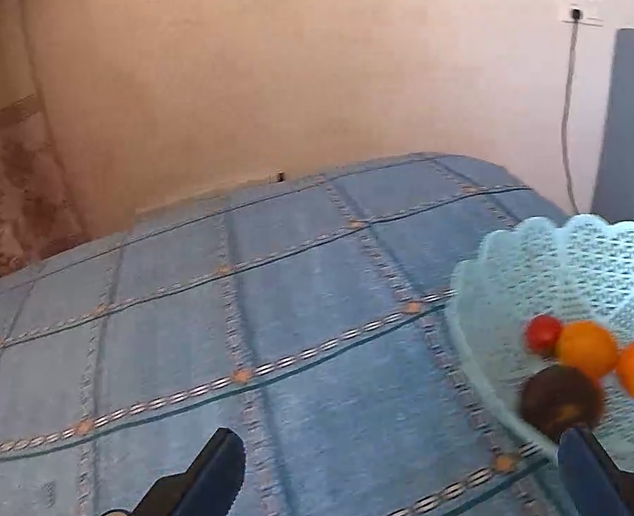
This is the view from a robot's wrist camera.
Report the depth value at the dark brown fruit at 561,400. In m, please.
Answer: 0.161 m
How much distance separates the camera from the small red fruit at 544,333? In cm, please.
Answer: 23.5 cm
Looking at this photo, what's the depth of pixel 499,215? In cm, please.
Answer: 37.6 cm
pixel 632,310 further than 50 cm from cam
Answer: no
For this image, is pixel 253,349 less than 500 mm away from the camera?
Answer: yes
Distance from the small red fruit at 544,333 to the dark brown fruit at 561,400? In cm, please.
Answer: 8.2 cm
